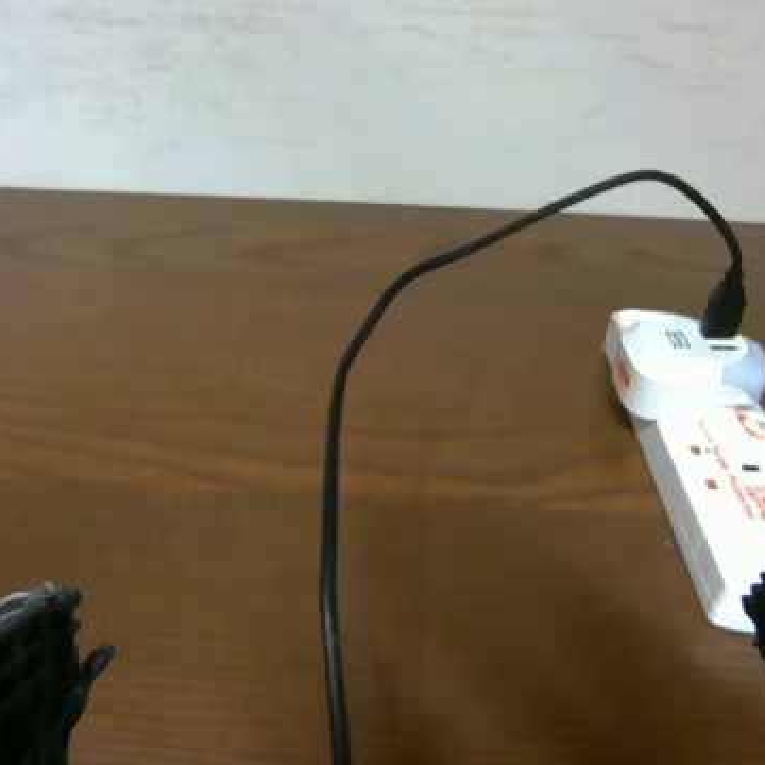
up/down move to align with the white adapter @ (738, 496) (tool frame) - 0.091 meters down
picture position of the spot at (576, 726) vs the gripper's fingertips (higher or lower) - lower
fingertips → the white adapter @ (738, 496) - 0.238 meters
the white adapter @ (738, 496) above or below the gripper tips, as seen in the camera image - above
